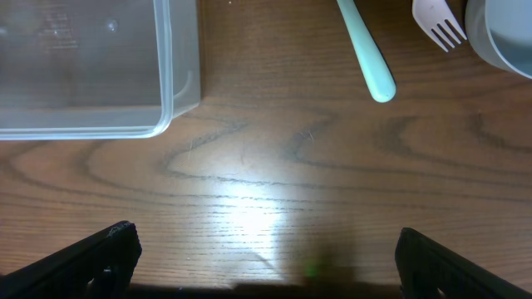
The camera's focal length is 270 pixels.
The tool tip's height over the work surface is eighteen centimetres.
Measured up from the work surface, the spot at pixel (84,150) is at zero centimetres.
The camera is twenty-six centimetres above the work surface.
